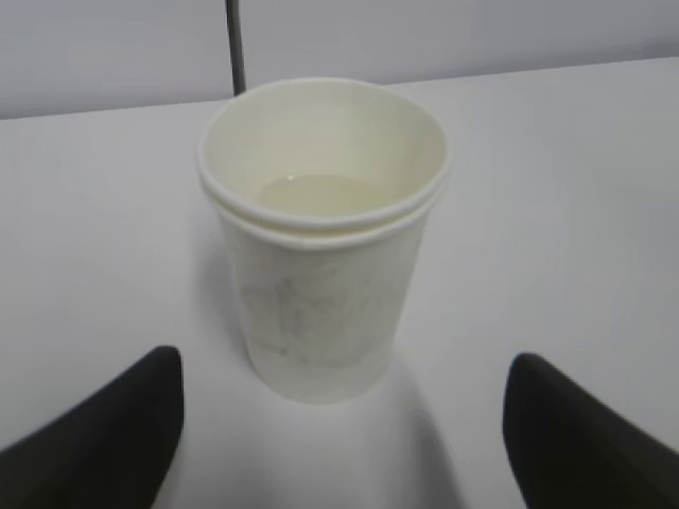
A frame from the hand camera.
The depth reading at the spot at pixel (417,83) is 376 millimetres.
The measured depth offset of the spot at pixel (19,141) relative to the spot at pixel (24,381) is 121 millimetres.
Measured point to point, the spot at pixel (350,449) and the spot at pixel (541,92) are 303 millimetres apart.
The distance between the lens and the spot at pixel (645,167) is 294 millimetres.
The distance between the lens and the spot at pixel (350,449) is 156 millimetres.
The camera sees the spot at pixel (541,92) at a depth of 369 millimetres.
